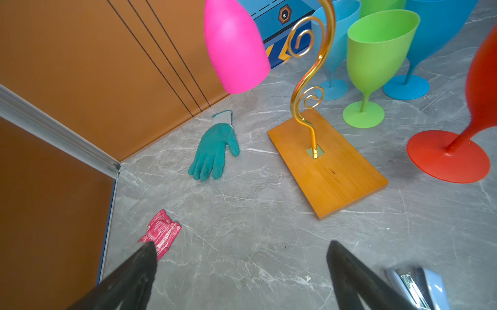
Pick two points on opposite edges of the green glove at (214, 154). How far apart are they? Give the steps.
Real span ≈ 16.7 cm
Opposite edges: (202, 180), (230, 124)
Apparent span = √((230 - 202)² + (180 - 124)²) = 63 px
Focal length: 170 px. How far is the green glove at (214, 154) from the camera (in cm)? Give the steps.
Depth = focal length × real span / apparent span = 170 × 16.7 / 63 = 45.1 cm
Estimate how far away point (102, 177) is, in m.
0.59
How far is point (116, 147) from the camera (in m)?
0.62
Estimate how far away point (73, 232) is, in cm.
42.0
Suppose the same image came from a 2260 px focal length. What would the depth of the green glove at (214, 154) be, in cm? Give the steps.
Depth = focal length × real span / apparent span = 2260 × 16.7 / 63 = 599.1 cm
